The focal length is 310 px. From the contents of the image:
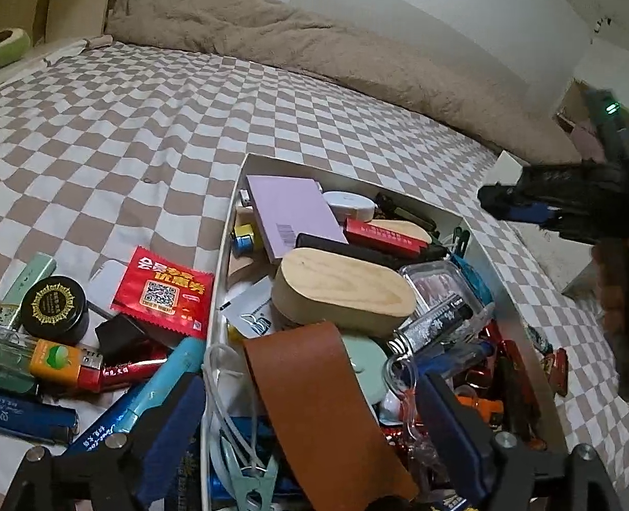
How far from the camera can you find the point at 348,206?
0.901 ft

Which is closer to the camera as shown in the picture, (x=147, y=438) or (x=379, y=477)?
(x=147, y=438)

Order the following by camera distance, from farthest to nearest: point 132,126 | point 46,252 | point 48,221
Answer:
point 132,126 → point 48,221 → point 46,252

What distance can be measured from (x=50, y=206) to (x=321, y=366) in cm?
27.7

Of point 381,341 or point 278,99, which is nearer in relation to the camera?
point 381,341

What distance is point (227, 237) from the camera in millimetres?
204

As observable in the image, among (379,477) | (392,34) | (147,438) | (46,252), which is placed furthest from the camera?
(392,34)

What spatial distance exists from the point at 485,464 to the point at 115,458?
0.314 feet

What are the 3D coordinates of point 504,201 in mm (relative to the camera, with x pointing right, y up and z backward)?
(155, 48, -221)

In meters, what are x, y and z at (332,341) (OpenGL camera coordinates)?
(0.009, -0.040, -0.143)

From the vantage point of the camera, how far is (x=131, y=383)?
0.147 metres

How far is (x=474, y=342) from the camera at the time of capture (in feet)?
0.685

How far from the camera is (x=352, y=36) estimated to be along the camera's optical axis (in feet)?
2.910

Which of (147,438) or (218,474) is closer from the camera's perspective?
(147,438)

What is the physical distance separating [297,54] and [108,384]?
979 mm

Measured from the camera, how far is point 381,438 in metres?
0.120

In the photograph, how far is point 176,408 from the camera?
82 millimetres

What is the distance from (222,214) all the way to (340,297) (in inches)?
6.43

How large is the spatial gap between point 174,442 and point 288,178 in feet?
0.778

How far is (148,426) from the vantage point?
2.80 inches

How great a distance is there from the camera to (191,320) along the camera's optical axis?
18.4 centimetres

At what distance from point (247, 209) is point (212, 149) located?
18.7 centimetres

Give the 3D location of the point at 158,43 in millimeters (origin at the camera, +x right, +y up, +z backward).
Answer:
(-443, 644, -681)
